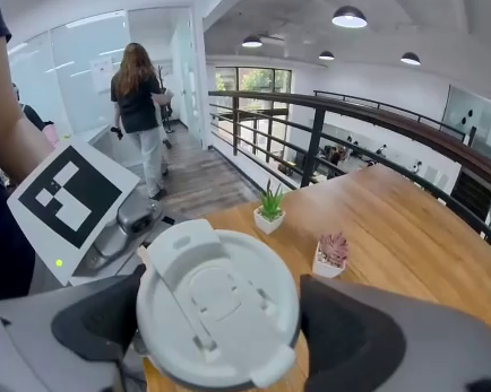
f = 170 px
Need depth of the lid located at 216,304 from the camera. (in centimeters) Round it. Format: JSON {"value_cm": 7}
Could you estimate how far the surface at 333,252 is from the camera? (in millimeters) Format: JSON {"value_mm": 267}
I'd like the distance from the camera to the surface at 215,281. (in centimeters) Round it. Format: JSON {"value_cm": 8}
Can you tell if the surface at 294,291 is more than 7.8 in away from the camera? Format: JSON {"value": false}
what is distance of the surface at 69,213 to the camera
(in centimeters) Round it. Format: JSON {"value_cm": 7}
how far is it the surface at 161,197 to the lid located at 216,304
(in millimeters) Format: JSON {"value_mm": 1912}
